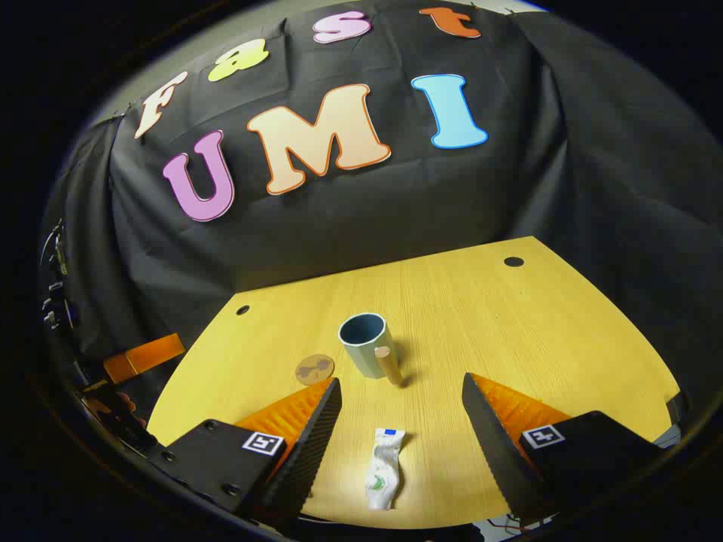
Depth estimate for the coaster @ (314, 369), please. I need it in centimetres. Roughly is fine. Leave out the unit.
=> 38
Depth estimate for the cup @ (366, 344), please. I need it in centimetres. Roughly is fine. Leave out the unit.
=> 30
Depth estimate for the spot at (248, 325), please. I need it in centimetres. Roughly is fine. Leave out the unit.
=> 62
Depth estimate for the desktop @ (519, 331), please. I need it in centimetres. Roughly is fine. Leave out the unit.
=> 34
Depth estimate for the spot at (297, 360), please. I need it in centimetres. Roughly is fine. Leave out the unit.
=> 43
Depth estimate for the spot at (582, 271), please. I need it in centimetres. Roughly is fine. Leave out the unit.
=> 60
What's the spatial distance between the spot at (248, 325) and the cup @ (366, 344) in centimetres? Roughly is fine. Leave out the unit.
=> 46
Does the spot at (403, 191) lie beyond 130 centimeters of the camera? Answer yes or no.
=> No
